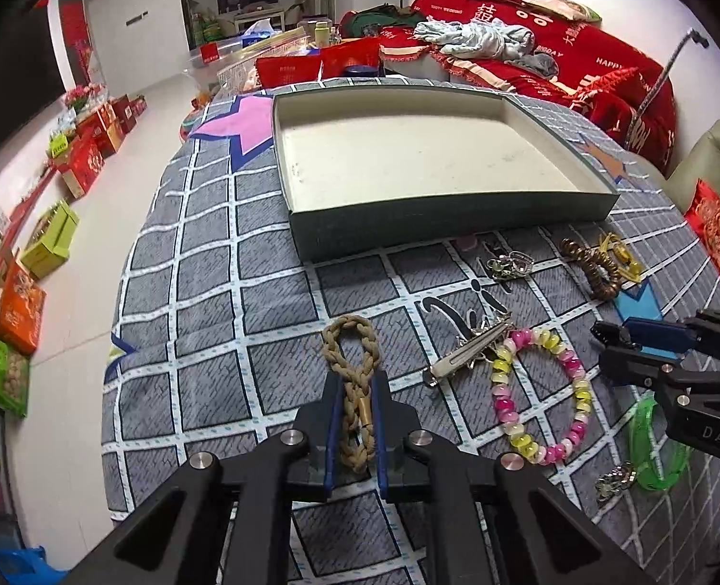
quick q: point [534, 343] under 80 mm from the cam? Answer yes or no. No
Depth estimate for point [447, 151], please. About 240 mm
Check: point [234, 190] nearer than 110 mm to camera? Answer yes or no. No
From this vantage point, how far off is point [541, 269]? About 171 mm
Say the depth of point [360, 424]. About 116 mm
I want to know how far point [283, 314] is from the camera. About 146 mm
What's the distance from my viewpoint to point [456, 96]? About 287 mm
